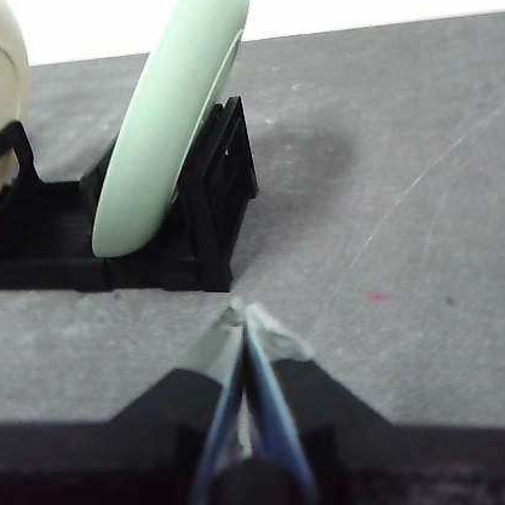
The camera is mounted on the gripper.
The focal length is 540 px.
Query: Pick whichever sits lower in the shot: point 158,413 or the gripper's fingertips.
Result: Point 158,413 is lower in the shot.
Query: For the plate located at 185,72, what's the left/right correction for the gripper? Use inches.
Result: Roughly 1.0 inches left for the plate located at 185,72.
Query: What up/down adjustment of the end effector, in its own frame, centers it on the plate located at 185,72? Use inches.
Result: The up/down move of the end effector in its own frame that lines it up with the plate located at 185,72 is 1.7 inches up.
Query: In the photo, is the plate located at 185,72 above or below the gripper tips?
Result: The plate located at 185,72 appears above the gripper tips in the photo.
